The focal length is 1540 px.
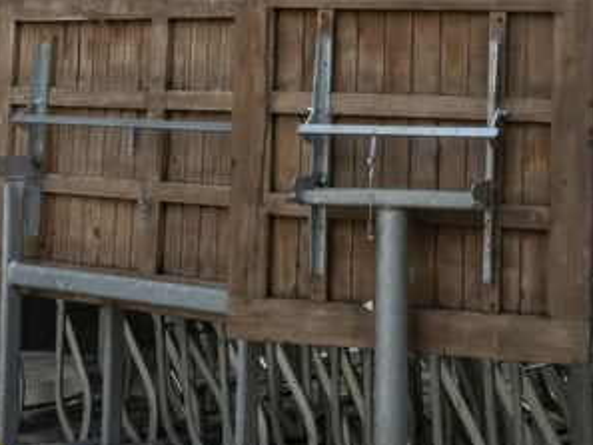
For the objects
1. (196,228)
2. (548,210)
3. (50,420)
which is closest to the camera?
(548,210)

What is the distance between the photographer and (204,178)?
4915 mm

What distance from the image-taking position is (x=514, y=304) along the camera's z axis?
165 inches

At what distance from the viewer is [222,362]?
5.48 meters

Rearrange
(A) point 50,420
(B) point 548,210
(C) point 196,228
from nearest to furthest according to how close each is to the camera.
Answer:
1. (B) point 548,210
2. (C) point 196,228
3. (A) point 50,420

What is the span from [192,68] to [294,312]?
990 mm

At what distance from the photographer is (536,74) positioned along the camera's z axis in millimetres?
4137

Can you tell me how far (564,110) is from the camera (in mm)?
4080

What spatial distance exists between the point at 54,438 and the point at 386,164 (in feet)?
8.36

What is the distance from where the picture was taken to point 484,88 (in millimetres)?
4190

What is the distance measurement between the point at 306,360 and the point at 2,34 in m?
1.59

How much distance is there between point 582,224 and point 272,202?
2.95 feet

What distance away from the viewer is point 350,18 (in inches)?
170

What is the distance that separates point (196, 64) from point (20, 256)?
3.24 feet

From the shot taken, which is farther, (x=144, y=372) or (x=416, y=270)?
(x=144, y=372)

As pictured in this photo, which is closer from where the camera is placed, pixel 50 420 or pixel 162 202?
pixel 162 202

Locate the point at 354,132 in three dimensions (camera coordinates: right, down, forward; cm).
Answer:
(16, -25, 419)

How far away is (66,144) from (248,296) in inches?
47.5

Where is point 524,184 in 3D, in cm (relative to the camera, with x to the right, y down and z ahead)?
(62, -10, 416)

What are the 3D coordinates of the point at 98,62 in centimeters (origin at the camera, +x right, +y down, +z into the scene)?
(-67, -54, 523)

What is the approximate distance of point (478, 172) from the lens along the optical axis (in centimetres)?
418

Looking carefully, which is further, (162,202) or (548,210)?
(162,202)

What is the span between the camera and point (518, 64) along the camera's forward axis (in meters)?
4.16
